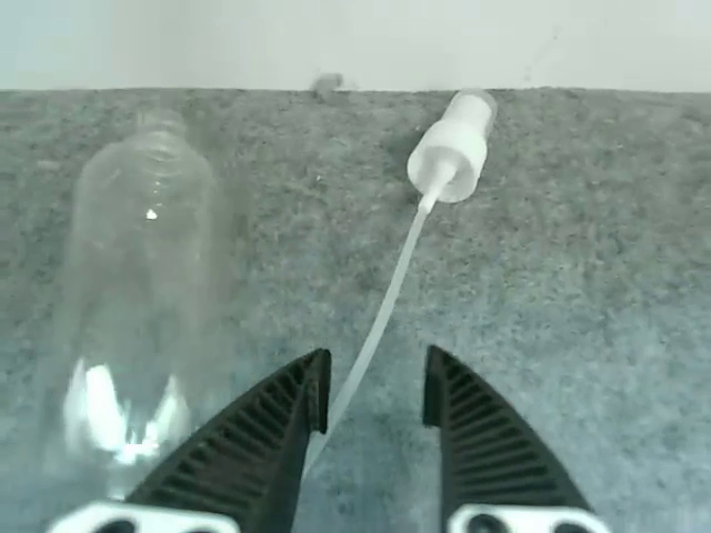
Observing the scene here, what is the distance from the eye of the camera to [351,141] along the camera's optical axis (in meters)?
0.191

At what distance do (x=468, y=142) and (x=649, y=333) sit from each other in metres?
0.080

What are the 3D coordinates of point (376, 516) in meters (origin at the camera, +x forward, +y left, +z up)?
(0.123, -0.002, -0.061)

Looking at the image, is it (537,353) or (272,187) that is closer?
(537,353)

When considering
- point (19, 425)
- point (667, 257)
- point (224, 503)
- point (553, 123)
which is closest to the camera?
point (224, 503)

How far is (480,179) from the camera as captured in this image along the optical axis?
0.591 ft

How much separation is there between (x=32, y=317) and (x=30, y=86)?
11.2 cm

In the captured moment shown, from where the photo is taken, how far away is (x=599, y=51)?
191 mm

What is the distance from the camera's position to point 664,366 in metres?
0.143

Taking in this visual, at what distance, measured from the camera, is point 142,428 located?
5.34 inches

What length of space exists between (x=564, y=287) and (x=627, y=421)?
4.2 centimetres

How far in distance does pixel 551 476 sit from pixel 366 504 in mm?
56

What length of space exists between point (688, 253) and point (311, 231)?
124 mm

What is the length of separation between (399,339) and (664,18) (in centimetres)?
15.1

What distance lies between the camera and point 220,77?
203 mm

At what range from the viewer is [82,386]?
0.142 meters

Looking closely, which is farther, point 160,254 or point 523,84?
point 523,84

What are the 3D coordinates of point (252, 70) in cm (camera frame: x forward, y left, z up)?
(20.0, 4.6, 7.8)

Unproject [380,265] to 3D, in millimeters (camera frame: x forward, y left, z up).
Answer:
(162, -4, 0)

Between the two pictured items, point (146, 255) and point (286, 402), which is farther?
point (146, 255)

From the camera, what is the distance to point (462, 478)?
0.086 meters

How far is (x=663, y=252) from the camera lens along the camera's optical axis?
0.535ft

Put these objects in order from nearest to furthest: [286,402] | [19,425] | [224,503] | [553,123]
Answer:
[224,503], [286,402], [19,425], [553,123]
